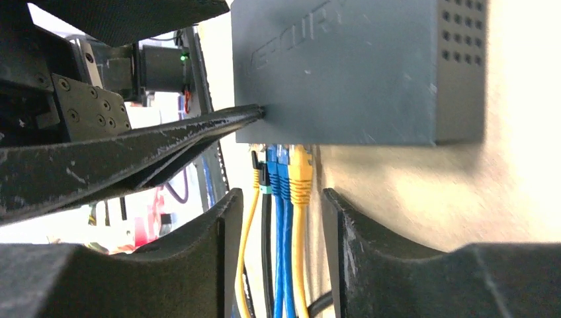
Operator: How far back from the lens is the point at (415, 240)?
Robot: about 110 mm
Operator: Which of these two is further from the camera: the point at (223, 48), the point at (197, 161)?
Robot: the point at (197, 161)
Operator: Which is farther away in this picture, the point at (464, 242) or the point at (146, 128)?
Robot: the point at (146, 128)
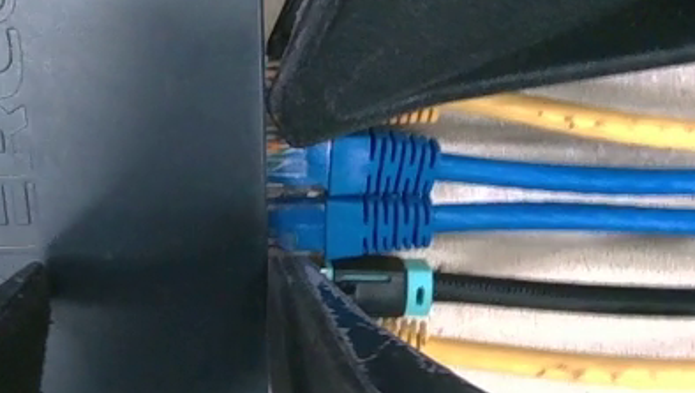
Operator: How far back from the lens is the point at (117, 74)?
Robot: about 133 mm
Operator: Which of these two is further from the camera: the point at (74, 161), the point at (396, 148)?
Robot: the point at (396, 148)
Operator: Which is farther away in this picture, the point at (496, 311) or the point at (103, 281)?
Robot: the point at (496, 311)
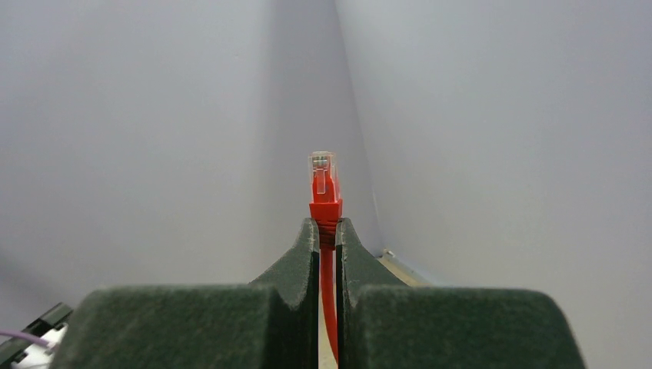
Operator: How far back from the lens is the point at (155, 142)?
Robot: about 739 mm
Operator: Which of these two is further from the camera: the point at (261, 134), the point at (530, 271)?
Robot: the point at (261, 134)
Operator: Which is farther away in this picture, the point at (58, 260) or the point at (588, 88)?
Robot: the point at (58, 260)
